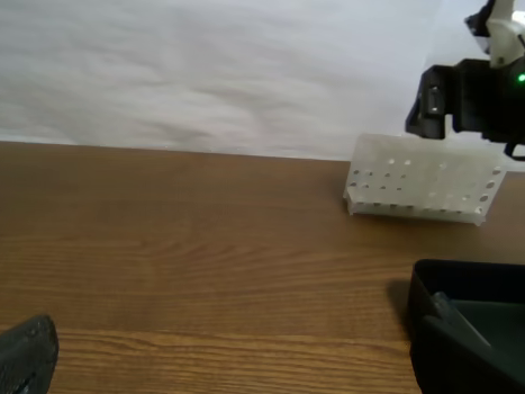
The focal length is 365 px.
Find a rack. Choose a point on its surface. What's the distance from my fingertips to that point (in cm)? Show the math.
Where the fingertips would meet: pixel (233, 338), depth ≈ 9.7 cm
Rack: pixel (425, 181), depth ≈ 45.7 cm
Ahead = object depth - fingertip depth = 45.7 - 9.7 = 36.0 cm
Right of the fingertips ≈ 24.3 cm
Down from the fingertips ≈ -6.3 cm
Distance = sqrt(ahead^2 + right^2 + down^2) = sqrt(36.0^2 + 24.3^2 + (-6.3)^2) = 43.9 cm
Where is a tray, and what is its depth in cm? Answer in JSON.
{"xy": [509, 304], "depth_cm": 35.1}
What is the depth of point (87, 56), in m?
0.56
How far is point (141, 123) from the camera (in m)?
0.61
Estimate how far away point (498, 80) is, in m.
0.30
